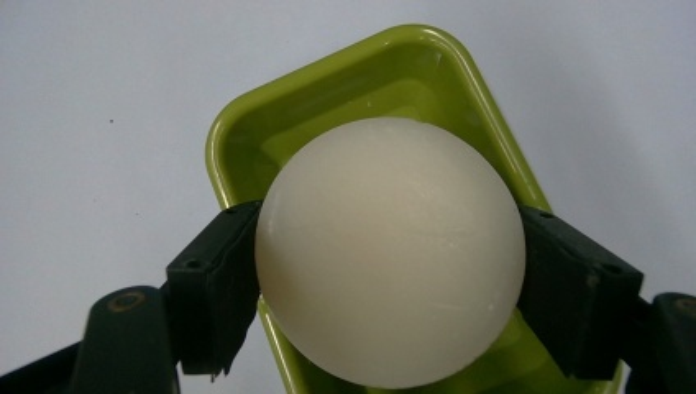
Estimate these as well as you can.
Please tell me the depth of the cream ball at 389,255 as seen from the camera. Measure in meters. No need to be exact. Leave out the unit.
0.07

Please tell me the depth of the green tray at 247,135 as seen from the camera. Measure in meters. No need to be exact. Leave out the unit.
0.12

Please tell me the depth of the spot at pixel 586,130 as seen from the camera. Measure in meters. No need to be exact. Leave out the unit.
0.14

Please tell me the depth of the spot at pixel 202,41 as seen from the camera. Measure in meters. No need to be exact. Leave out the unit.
0.17

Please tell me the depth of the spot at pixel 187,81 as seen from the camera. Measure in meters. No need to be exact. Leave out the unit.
0.16

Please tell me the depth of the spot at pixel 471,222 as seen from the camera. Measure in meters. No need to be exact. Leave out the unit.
0.07

